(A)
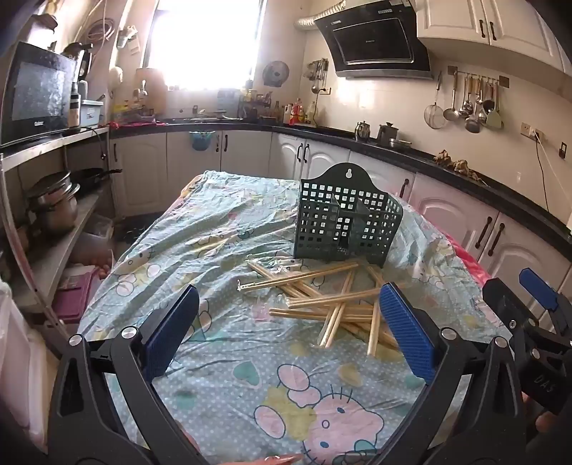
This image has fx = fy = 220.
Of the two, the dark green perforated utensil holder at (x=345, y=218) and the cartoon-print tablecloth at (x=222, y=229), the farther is the cartoon-print tablecloth.
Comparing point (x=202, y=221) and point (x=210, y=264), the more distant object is point (x=202, y=221).
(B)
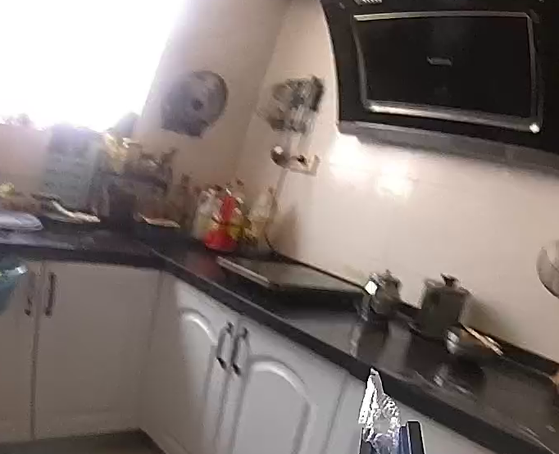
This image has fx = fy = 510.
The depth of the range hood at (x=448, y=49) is 1.376 m.
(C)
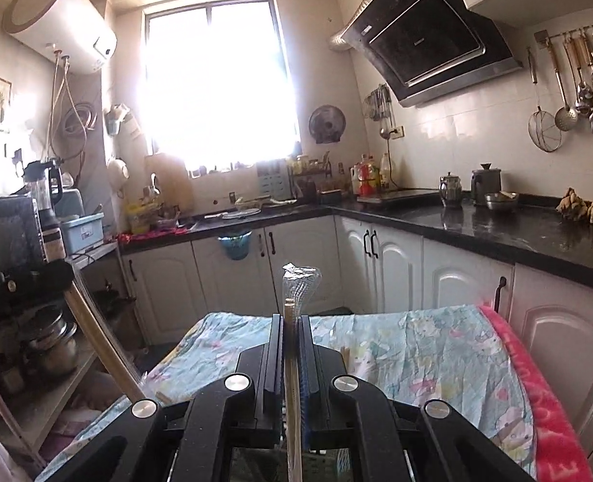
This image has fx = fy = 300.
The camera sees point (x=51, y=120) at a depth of 1.177 m.
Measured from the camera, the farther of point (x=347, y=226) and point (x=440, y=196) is point (x=347, y=226).
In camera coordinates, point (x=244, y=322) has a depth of 0.786 m.
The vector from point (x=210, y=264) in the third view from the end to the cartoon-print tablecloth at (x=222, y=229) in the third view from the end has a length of 0.121 m.
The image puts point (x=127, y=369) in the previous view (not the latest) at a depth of 1.615 m.
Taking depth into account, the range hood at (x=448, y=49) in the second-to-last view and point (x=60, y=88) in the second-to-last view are 1.435 m apart.
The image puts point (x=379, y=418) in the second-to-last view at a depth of 0.119 m.
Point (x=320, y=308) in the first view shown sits 0.264 m from the camera.
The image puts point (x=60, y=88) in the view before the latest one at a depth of 1.847 m.
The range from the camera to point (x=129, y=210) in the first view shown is 1.325 m.
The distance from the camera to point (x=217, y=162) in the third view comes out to 2.107 m.
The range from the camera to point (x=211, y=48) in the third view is 1.993 m.
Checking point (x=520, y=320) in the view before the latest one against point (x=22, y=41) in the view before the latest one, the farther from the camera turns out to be point (x=22, y=41) in the view before the latest one.
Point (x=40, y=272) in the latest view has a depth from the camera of 0.115 m.
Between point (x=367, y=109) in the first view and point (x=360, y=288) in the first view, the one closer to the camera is point (x=360, y=288) in the first view.
